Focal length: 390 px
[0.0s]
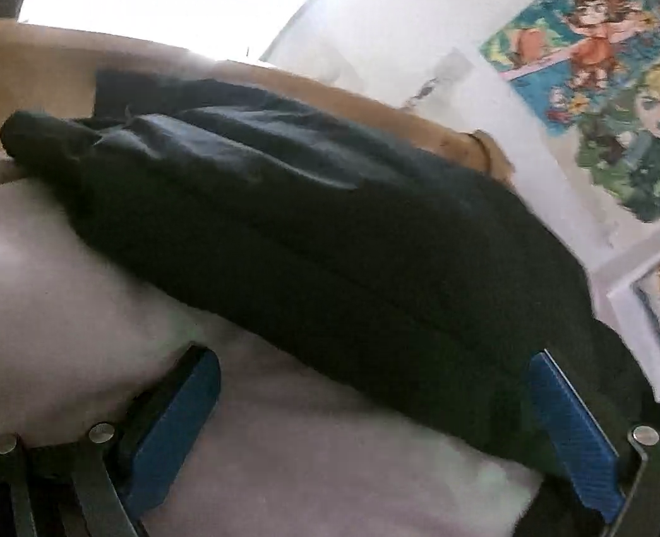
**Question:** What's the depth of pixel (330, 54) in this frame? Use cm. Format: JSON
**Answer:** {"result_cm": 88.0}

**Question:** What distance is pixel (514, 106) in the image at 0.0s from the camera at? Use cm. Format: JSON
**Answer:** {"result_cm": 64.3}

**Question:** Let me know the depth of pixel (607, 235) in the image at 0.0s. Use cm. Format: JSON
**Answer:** {"result_cm": 59.4}

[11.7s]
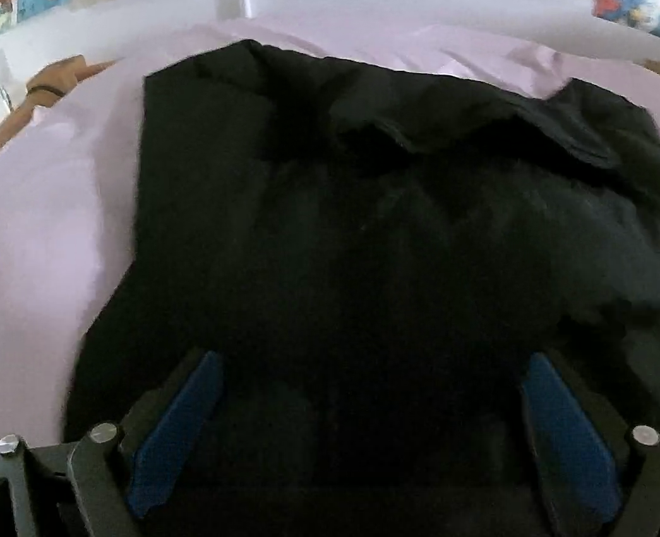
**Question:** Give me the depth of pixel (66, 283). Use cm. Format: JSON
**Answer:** {"result_cm": 20.4}

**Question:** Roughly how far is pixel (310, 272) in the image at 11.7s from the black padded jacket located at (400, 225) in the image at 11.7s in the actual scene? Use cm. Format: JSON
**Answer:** {"result_cm": 5.5}

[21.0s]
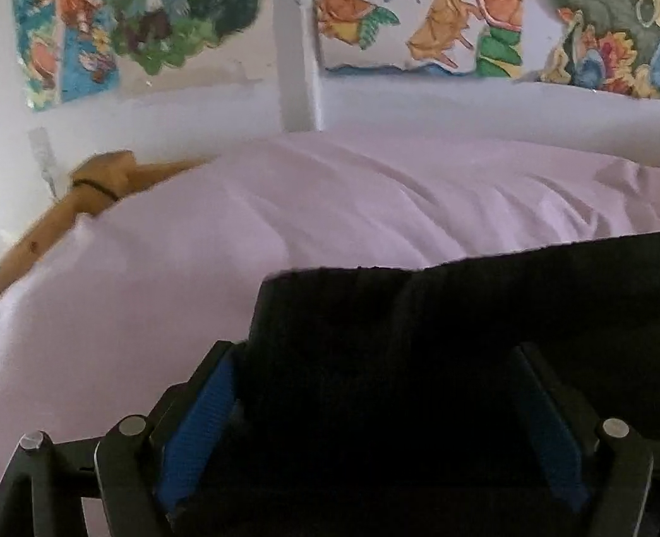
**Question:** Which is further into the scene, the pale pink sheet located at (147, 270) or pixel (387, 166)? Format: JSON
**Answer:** {"result": "pixel (387, 166)"}

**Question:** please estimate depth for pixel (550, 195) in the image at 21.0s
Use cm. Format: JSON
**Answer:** {"result_cm": 35.1}

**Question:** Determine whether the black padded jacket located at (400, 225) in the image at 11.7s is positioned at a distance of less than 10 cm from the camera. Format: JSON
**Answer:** {"result": false}

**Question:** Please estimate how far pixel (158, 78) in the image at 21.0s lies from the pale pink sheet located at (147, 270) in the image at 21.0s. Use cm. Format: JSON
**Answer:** {"result_cm": 35.3}

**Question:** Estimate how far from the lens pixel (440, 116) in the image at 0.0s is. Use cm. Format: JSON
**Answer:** {"result_cm": 74.8}

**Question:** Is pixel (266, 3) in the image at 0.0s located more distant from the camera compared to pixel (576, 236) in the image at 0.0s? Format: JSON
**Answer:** {"result": true}

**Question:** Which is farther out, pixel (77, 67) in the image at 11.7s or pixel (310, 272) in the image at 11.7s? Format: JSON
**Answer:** {"result": "pixel (77, 67) in the image at 11.7s"}

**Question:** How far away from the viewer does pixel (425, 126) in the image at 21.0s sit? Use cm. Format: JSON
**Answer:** {"result_cm": 47.8}

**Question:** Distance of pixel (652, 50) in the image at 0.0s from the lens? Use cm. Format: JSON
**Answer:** {"result_cm": 42.8}

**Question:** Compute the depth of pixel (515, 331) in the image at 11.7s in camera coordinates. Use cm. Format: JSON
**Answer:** {"result_cm": 17.3}

